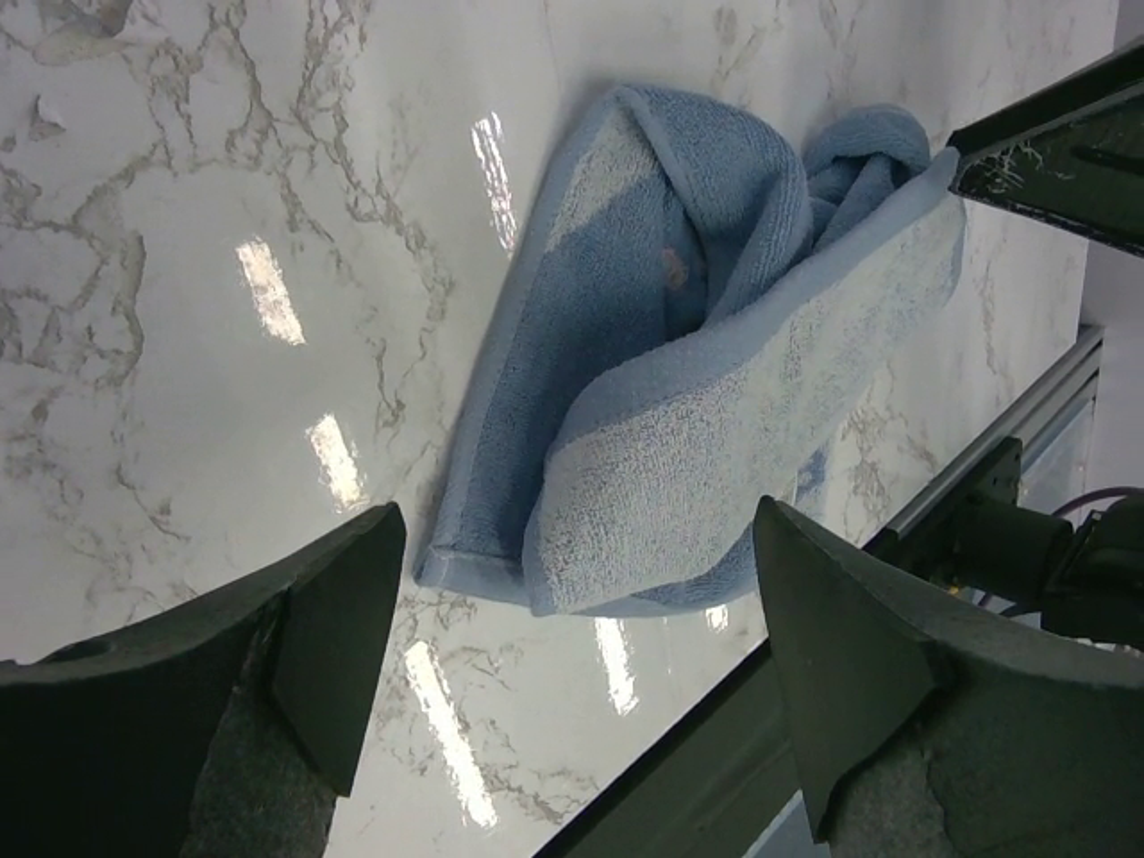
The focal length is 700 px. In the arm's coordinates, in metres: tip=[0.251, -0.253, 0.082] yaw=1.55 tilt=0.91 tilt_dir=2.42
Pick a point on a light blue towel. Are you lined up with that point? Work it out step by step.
Light blue towel: at (712, 286)
Going straight down, the gripper lands at: (413, 451)
Gap right in the picture ≈ 0.115 m
Gap up in the picture ≈ 0.045 m
Picture right, in the arm's axes = (cos(yaw), sin(yaw)) = (cos(1.55), sin(1.55)) = (0.021, 1.000)
Picture up, in the arm's axes = (-sin(yaw), cos(yaw)) = (-1.000, 0.021)
Move = gap right × picture right + gap up × picture up = 0.115 × (0.021, 1.000) + 0.045 × (-1.000, 0.021) = (-0.043, 0.116) m
Target = tip + move = (0.251, -0.253) + (-0.043, 0.116) = (0.208, -0.137) m
Distance to move = √((-0.043)² + 0.116²) = 0.124 m
Lined up (within 0.02 m)? 0.124 ≥ 0.02, so no
